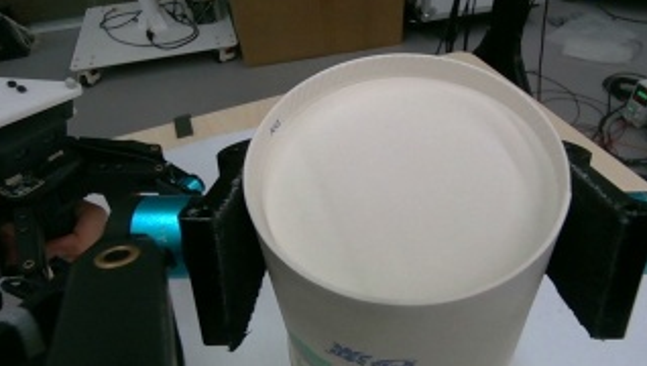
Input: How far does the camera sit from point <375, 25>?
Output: 1.99 m
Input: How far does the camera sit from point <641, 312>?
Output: 0.33 m
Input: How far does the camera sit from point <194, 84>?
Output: 1.93 m
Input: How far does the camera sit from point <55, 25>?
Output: 2.35 m
